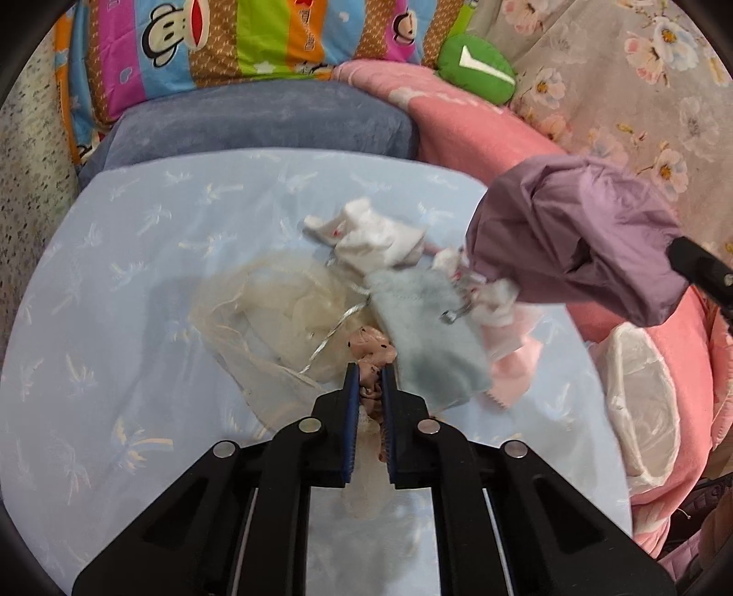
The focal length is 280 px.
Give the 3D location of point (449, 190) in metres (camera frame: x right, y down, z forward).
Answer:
(0.111, -0.157, 0.376)

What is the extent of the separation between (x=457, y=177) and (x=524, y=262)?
33.9 centimetres

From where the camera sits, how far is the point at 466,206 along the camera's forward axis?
361 mm

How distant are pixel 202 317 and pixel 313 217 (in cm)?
14.5

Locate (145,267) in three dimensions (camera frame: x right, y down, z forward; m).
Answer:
(-0.204, -0.029, 0.192)

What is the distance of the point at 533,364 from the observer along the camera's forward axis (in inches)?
8.28

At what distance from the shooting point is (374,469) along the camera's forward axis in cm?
14.8

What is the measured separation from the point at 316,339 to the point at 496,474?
134 mm

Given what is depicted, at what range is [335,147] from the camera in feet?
1.760

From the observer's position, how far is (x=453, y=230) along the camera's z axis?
0.317m

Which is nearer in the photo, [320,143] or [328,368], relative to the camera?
[328,368]

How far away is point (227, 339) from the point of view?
177 millimetres

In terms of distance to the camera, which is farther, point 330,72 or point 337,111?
point 330,72

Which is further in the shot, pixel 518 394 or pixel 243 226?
pixel 243 226

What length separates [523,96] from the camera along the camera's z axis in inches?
32.23

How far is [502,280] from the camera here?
0.150 meters

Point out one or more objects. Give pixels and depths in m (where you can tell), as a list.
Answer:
- light blue table (114, 275)
- white cloth (371, 234): 0.189 m
- grey-blue pouch (430, 330): 0.160 m
- pink cloth (513, 367): 0.200 m
- cream organza bag (275, 312): 0.193 m
- pink dotted scrunchie (371, 344): 0.144 m

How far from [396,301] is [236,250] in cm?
15.2
